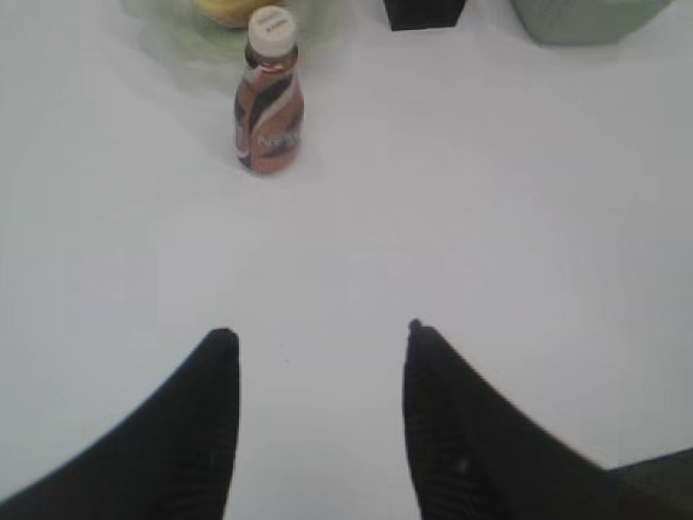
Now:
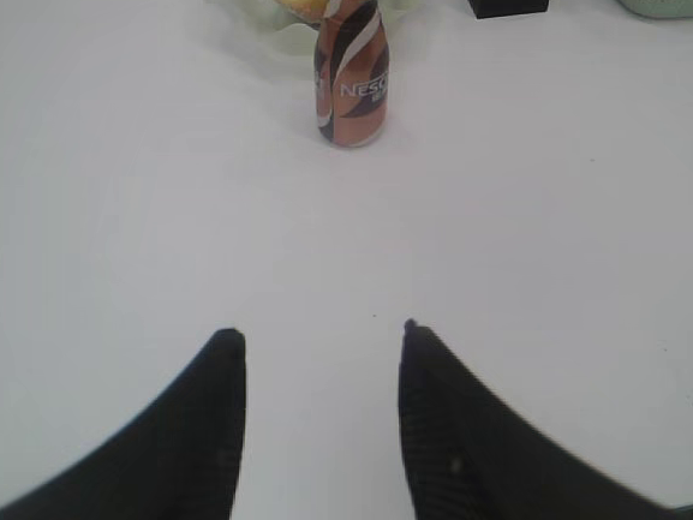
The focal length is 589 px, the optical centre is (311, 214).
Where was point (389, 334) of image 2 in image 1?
[294, 368]
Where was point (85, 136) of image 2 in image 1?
[5, 152]
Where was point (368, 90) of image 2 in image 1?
[283, 140]
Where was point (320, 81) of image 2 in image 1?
[239, 127]
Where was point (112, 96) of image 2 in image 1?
[29, 104]
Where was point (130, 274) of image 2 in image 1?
[62, 309]
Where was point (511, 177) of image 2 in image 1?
[406, 213]
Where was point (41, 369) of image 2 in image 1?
out of view
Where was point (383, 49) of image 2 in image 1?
[299, 109]
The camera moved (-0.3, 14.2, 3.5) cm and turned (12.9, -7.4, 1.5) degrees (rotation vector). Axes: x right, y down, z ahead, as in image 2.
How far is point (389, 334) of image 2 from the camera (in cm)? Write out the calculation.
In image 1: (294, 368)
Lens distortion: small
With the camera's turn undone = (294, 368) rotated by (-12.9, 7.4, -1.5) degrees = (379, 522)
Disparity in y = 522 − 334 = 188 px
Pixels from centre = 522 − 214 = 308 px
Depth = (focal length × move down − pixels from centre × move ahead) / disparity = (589 × 14.2 − 308 × 3.5) / 188 = (8363.8 − 1078) / 188 = 7285.8 / 188 = 38.8 cm
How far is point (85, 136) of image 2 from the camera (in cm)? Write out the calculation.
In image 1: (5, 152)
Lens distortion: small
With the camera's turn undone = (5, 152) rotated by (-12.9, 7.4, -1.5) degrees = (96, 292)
Disparity in y = 292 − 136 = 156 px
Pixels from centre = 292 − 214 = 78 px
Depth = (focal length × move down − pixels from centre × move ahead) / disparity = (589 × 14.2 − 78 × 3.5) / 156 = (8363.8 − 273) / 156 = 8090.8 / 156 = 51.9 cm
